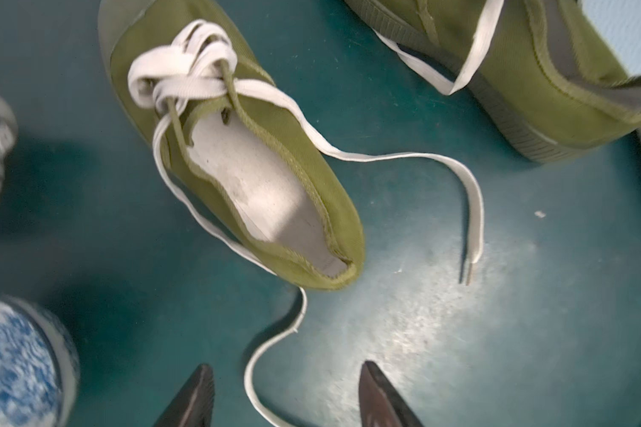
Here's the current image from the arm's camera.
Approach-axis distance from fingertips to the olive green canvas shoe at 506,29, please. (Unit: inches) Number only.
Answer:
5.3
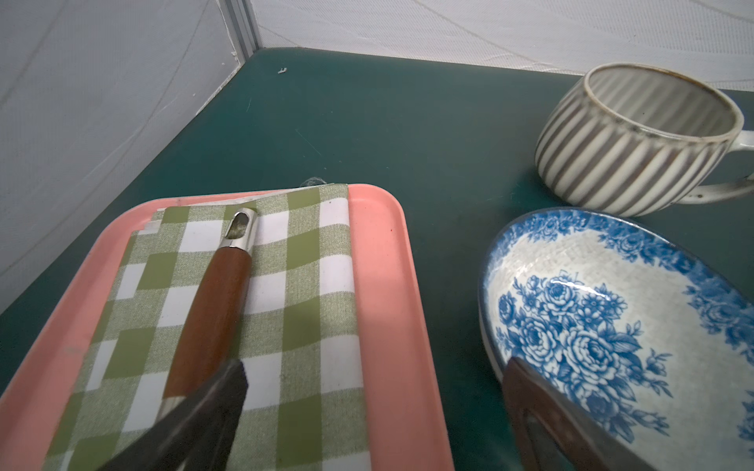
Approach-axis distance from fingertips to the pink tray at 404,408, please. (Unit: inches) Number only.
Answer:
0.8
